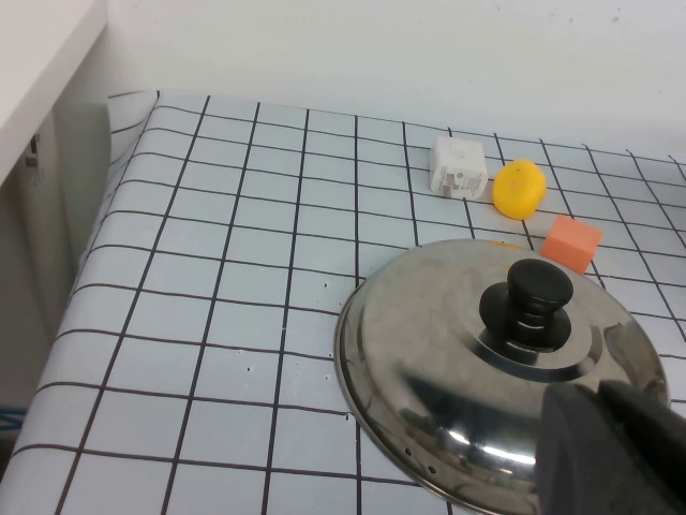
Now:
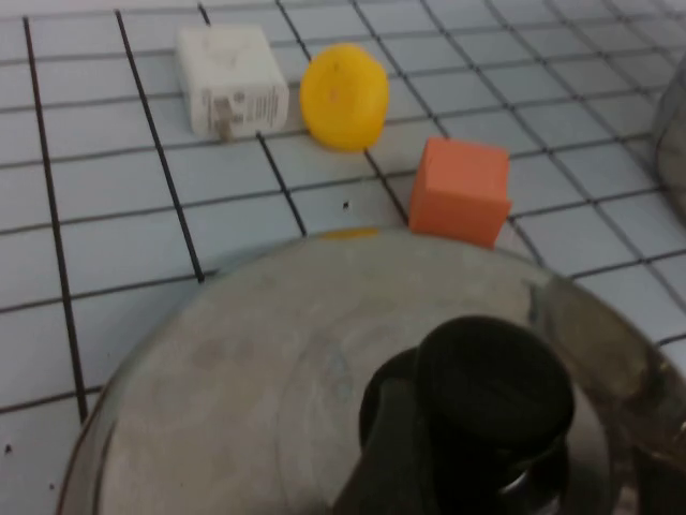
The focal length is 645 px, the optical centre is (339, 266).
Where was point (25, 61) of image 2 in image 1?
[353, 137]
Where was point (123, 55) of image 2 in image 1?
[402, 145]
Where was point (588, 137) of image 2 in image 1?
[672, 252]
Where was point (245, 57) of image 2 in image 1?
[469, 157]
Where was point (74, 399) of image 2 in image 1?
[354, 278]
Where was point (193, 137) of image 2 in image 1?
[430, 192]
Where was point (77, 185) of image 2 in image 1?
[369, 198]
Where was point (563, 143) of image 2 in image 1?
[651, 250]
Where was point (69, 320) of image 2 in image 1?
[356, 249]
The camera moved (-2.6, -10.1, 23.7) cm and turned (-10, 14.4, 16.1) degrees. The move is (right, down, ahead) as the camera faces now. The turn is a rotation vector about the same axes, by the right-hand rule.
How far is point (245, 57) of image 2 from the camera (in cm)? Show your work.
Same point in image 1: (469, 157)
Lens distortion: small
With the camera's turn undone = (469, 157) rotated by (10, -14.4, -16.1) degrees = (256, 29)
Parallax in y = 29 - 57 = -28 px
Pixels from centre = 29 - 266 = -237 px
Depth = (focal length * move down - pixels from centre * move ahead) / parallax = (645 * (-10.1) - (-237) * 23.7) / (-28) = (-6514.5 - (-5616.9)) / (-28) = -897.6 / (-28) = 32.1 cm
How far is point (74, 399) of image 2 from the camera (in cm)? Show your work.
Same point in image 1: (354, 278)
Lens distortion: small
With the camera's turn undone = (354, 278) rotated by (10, -14.4, -16.1) degrees = (177, 183)
Parallax in y = 183 - 399 = -216 px
Pixels from centre = 183 - 266 = -83 px
Depth = (focal length * move down - pixels from centre * move ahead) / parallax = (645 * (-10.1) - (-83) * 23.7) / (-216) = (-6514.5 - (-1967.1)) / (-216) = -4547.4 / (-216) = 21.1 cm
